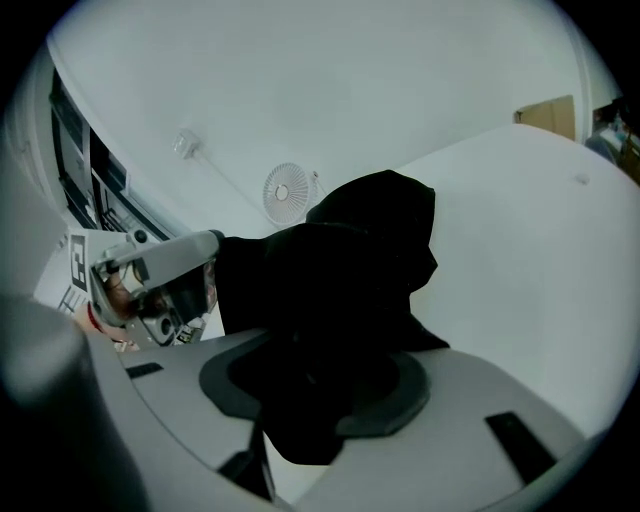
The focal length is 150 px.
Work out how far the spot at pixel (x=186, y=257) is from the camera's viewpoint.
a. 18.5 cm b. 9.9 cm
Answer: b
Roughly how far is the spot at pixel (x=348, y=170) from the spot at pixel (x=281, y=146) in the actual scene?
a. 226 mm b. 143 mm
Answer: a
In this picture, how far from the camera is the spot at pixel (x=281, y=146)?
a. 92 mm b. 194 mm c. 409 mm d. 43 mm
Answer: c
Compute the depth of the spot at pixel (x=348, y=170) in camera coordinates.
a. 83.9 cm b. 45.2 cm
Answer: b
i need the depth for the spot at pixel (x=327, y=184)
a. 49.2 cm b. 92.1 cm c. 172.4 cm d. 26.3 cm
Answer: a
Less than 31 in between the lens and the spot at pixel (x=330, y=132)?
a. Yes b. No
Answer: a
